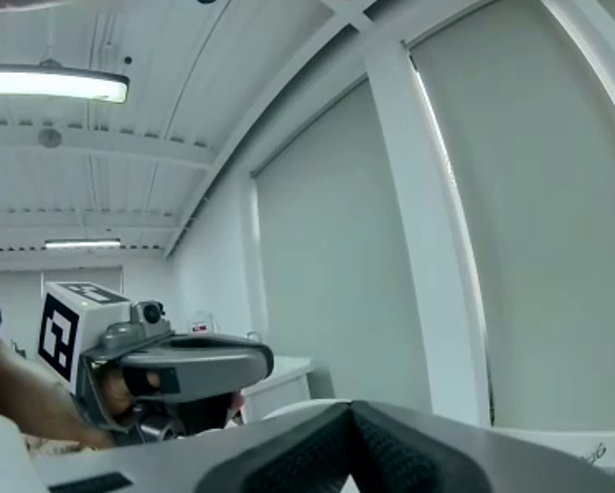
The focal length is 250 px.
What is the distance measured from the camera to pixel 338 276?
1.50m

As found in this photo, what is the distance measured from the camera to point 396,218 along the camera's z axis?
1213 mm

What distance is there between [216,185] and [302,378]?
2313 millimetres

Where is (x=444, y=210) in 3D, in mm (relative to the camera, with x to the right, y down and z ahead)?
(531, -154, 886)

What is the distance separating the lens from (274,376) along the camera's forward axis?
1325 millimetres

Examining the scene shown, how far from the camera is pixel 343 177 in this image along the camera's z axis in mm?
1525

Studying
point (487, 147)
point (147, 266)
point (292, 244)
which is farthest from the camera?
point (147, 266)

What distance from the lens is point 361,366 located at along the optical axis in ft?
4.31

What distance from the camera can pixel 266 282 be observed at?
2160mm

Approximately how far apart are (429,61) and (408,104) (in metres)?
0.38

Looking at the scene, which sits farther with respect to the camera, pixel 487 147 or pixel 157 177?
pixel 157 177

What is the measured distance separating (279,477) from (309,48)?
6.000 ft

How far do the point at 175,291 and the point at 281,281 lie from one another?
3175 mm

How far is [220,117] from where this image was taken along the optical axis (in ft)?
6.90

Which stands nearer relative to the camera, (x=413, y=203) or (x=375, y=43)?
(x=413, y=203)

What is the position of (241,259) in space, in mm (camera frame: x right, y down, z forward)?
(-586, 112, 2230)

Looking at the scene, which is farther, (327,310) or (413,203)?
(327,310)

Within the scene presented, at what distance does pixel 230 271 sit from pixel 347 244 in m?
1.41

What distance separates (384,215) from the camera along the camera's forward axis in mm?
1269

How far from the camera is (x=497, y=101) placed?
0.84 metres

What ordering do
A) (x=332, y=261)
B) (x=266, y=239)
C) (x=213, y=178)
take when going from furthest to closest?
(x=213, y=178), (x=266, y=239), (x=332, y=261)

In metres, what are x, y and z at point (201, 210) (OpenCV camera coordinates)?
(-1.398, -0.488, 3.292)

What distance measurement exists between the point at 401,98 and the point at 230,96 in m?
1.43
